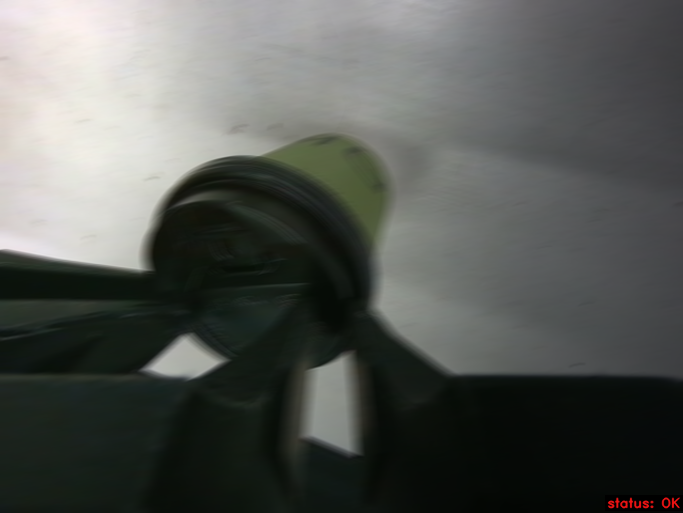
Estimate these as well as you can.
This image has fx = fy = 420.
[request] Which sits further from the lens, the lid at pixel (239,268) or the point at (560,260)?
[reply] The point at (560,260)
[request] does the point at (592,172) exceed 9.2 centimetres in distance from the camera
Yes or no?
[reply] Yes
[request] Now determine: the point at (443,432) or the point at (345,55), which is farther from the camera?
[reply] The point at (345,55)
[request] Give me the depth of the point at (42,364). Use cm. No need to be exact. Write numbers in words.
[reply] Twelve centimetres
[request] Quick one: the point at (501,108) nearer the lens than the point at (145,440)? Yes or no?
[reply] No
